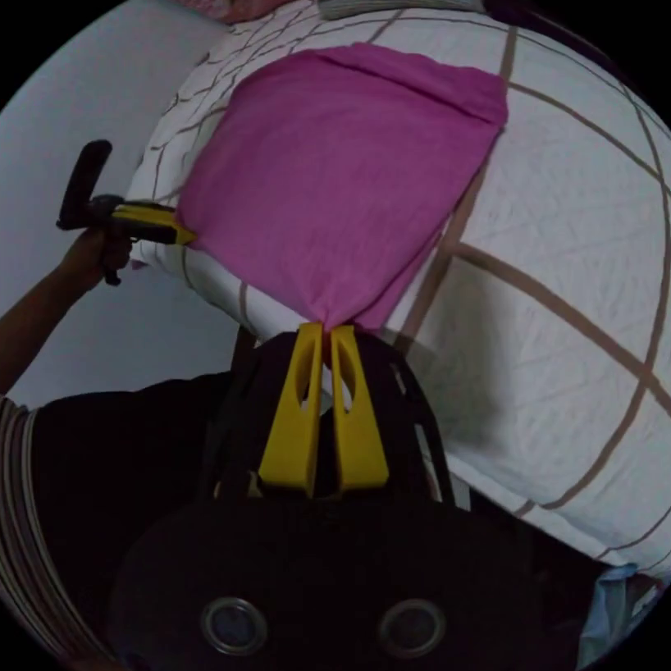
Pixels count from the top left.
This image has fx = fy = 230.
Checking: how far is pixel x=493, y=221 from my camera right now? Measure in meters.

approximately 0.165 m

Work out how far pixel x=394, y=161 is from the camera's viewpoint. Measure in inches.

approximately 7.1 in

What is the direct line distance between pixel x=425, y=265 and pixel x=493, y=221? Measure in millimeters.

approximately 78 mm

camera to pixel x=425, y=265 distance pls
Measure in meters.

approximately 0.196 m

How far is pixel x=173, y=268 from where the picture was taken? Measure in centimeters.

approximately 46.7 cm

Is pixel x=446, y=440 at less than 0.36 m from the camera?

yes

